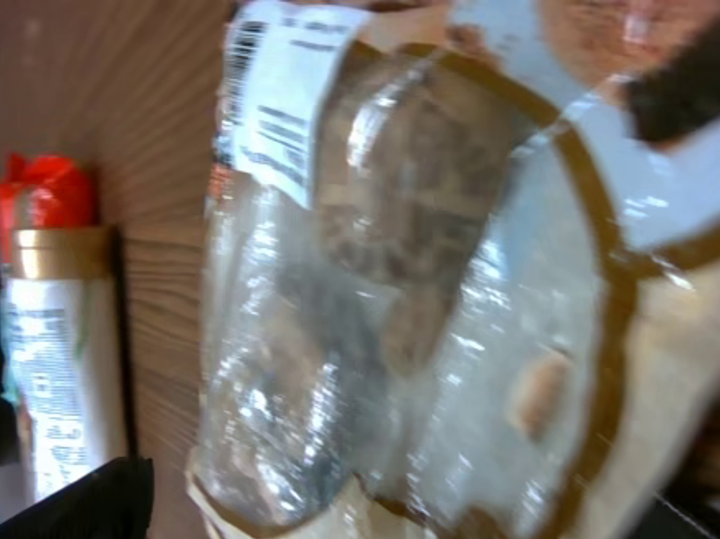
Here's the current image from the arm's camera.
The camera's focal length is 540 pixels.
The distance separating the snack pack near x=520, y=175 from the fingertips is 2.4 inches.
